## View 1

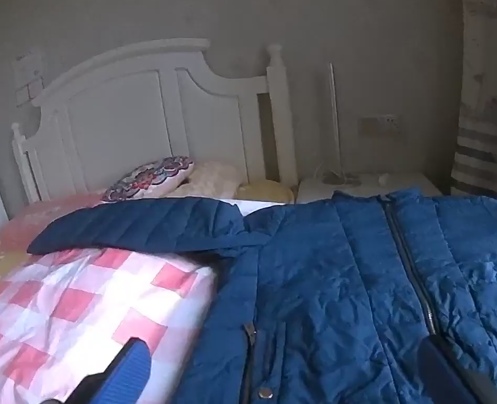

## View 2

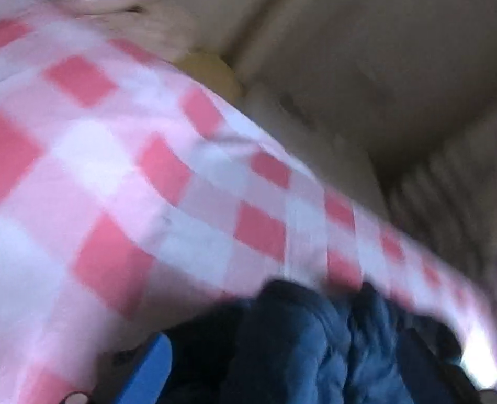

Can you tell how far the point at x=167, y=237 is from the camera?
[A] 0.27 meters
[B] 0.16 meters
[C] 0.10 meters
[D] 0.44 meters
[A] 0.27 meters
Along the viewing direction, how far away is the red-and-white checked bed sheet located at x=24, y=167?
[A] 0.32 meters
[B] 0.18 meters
[B] 0.18 meters
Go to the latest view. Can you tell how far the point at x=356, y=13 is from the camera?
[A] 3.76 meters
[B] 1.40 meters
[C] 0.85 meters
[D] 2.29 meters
[C] 0.85 meters
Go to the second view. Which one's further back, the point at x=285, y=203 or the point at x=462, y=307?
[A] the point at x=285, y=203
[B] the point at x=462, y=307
[B] the point at x=462, y=307
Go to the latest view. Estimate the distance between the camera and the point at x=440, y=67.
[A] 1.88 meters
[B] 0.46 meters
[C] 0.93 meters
[C] 0.93 meters
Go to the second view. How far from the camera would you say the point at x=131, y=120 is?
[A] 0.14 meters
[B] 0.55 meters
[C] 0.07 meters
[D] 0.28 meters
[D] 0.28 meters
